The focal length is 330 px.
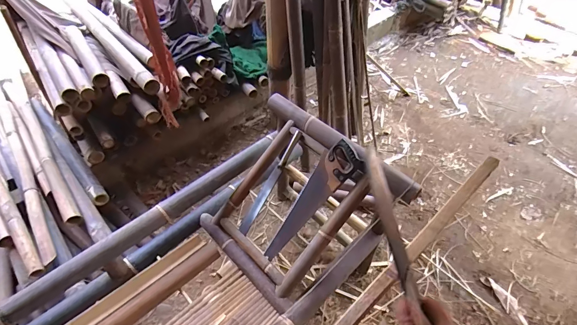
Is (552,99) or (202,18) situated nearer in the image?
(202,18)

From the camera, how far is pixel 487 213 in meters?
1.623

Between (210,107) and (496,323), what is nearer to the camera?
(496,323)

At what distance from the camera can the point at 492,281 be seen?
4.632 feet

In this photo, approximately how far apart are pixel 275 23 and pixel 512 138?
156.6cm

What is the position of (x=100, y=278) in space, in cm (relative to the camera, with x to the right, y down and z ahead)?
(-60.9, 37.6, 107.3)

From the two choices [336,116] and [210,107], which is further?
[210,107]

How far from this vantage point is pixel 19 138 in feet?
5.127

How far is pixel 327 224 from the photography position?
3.521 feet

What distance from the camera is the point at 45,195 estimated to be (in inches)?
51.15

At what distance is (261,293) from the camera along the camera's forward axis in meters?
1.076

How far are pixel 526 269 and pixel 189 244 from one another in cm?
142.5

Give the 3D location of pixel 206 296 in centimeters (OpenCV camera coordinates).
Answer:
(-26.3, 42.6, 105.8)

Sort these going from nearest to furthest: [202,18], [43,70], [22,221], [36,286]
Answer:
1. [36,286]
2. [22,221]
3. [43,70]
4. [202,18]

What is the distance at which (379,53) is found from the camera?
8.415ft

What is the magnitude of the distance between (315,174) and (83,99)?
3.034 feet

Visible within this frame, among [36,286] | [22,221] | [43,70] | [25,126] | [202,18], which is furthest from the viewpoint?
[202,18]

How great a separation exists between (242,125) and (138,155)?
610mm

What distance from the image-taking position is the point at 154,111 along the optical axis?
1426mm

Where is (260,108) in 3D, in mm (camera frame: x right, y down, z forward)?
(-181, -345, 2107)

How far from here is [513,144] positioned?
1953 millimetres

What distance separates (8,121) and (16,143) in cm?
22.2

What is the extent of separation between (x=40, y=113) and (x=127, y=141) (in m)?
0.483
